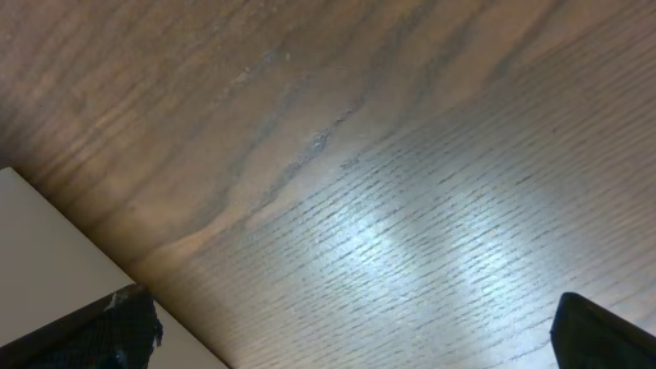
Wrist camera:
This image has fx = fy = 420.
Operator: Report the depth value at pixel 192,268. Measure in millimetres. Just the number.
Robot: 249
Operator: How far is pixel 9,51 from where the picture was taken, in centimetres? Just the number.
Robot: 19.9
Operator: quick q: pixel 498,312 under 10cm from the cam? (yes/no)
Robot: No
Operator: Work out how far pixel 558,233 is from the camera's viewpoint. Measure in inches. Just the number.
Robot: 8.4
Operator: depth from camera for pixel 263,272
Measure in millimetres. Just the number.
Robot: 245
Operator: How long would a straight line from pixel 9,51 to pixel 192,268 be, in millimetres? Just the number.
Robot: 141
